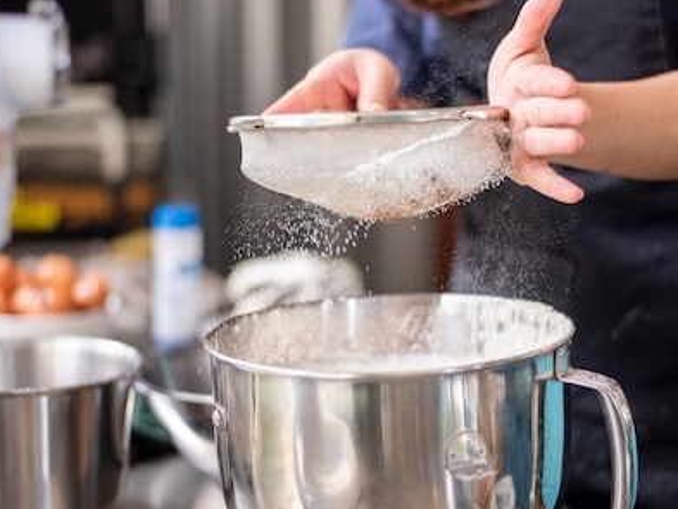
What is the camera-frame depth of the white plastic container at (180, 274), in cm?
186.2
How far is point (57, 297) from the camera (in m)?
1.85
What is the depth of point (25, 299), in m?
1.83
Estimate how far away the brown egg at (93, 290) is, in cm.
189.5
